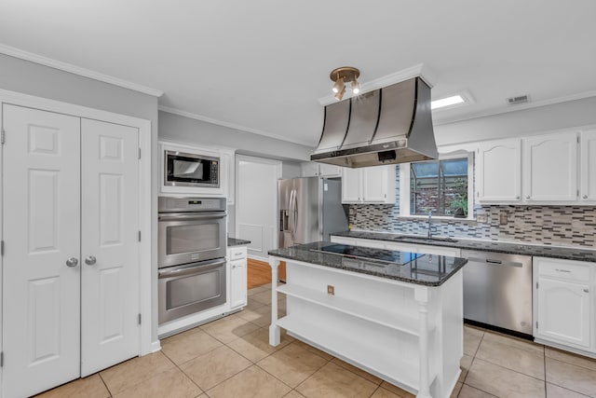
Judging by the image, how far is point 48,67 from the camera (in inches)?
84.4

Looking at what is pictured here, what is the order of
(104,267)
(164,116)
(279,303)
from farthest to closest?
1. (279,303)
2. (164,116)
3. (104,267)

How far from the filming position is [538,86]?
260 centimetres

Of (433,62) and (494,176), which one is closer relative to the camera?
(433,62)

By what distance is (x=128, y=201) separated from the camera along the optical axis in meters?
2.51

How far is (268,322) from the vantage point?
3.31 metres

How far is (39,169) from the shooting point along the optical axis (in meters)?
2.08

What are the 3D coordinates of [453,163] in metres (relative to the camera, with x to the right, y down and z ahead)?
(2.15, -0.49, 3.90)

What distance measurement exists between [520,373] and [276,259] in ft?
7.37

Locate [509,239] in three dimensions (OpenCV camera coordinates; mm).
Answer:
(2552, 482, 3385)

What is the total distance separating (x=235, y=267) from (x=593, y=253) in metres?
3.78

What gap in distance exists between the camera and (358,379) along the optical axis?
224 cm

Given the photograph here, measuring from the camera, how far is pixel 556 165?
289 cm

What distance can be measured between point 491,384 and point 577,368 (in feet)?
2.96

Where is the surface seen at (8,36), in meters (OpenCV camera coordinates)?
(-1.89, -1.06, 1.84)

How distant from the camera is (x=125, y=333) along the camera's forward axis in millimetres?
2496

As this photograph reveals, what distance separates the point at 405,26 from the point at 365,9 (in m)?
0.32

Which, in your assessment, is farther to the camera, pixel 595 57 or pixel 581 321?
pixel 581 321

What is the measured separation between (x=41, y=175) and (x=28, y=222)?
13.8 inches

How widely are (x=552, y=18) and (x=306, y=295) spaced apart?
257 cm

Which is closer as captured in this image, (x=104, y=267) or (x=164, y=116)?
(x=104, y=267)

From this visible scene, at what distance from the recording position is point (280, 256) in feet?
8.66

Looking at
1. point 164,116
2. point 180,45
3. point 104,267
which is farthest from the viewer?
point 164,116
